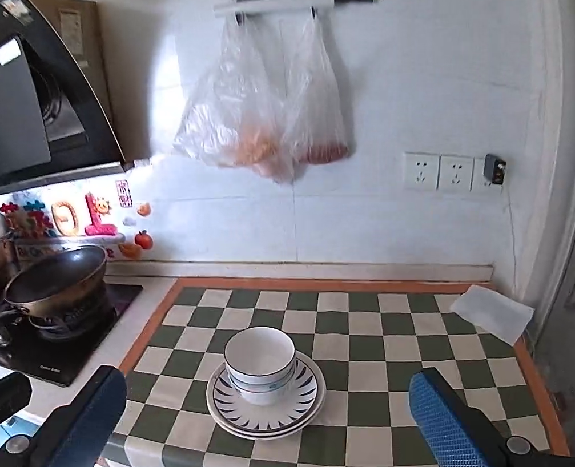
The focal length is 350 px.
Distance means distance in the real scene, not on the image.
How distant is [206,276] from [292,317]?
314 millimetres

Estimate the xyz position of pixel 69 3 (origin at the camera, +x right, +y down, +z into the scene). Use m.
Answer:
(-0.478, -0.547, 0.559)

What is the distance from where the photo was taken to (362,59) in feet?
2.282

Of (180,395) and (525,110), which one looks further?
(525,110)

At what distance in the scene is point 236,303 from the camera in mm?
858

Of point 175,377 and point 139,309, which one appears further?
point 139,309

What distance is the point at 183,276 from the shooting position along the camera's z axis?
987mm

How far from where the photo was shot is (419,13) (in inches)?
24.70

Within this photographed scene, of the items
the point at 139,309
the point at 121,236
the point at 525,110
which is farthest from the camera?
the point at 121,236

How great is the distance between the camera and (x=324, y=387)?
21.75 inches

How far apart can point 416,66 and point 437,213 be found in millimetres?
362

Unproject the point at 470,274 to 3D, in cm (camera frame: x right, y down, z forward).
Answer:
(50.9, 10.2, 87.9)

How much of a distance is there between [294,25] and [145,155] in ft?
1.619

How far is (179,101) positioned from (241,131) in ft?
0.773

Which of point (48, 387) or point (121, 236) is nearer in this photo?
point (48, 387)

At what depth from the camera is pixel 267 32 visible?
0.678 meters

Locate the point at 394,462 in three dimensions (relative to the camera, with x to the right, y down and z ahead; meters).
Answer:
(0.172, 0.348, 0.441)

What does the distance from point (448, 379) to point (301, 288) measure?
447 millimetres

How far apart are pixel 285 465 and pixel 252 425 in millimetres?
87

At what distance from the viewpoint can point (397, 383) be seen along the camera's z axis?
59.5cm

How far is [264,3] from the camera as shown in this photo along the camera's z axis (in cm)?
63.0

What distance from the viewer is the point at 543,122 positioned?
2.006 ft

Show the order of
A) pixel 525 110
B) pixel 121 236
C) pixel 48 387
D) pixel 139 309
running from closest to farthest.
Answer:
pixel 48 387
pixel 525 110
pixel 139 309
pixel 121 236
